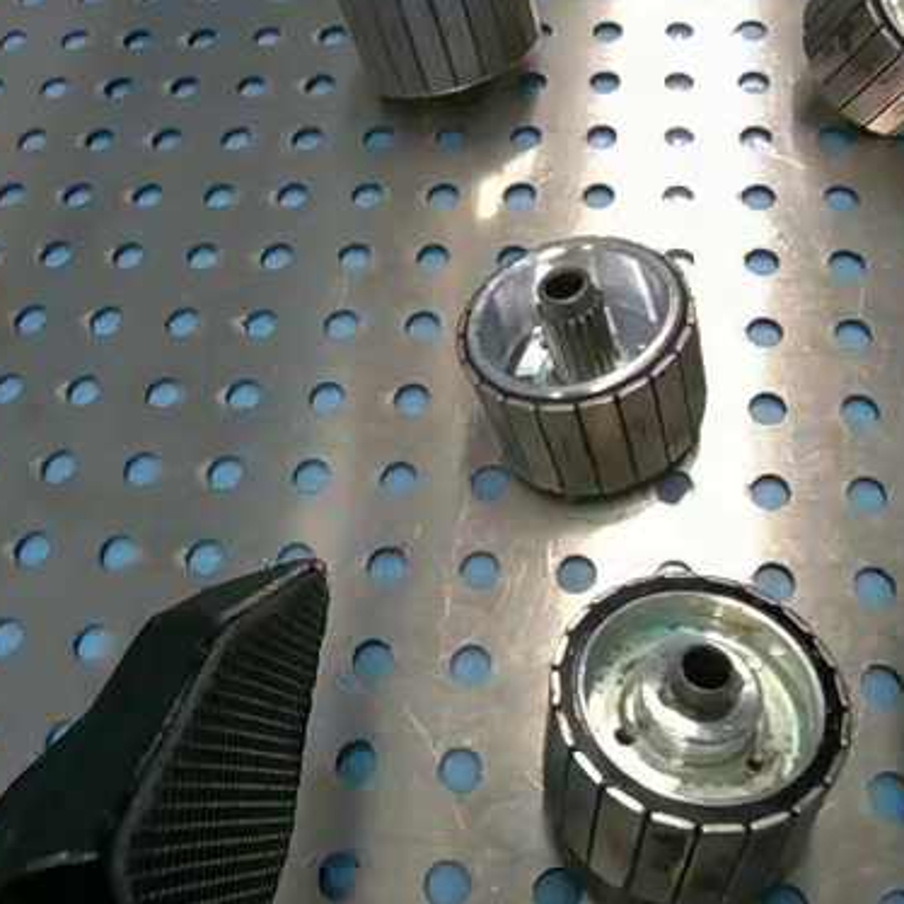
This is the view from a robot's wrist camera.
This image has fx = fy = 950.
1. Looking at this photo, what's the depth of the roller at 694,745?
The depth is 0.107 m.
2. What width must the gripper clear to close on the roller at 694,745?
About 0.033 m, judging by the image.
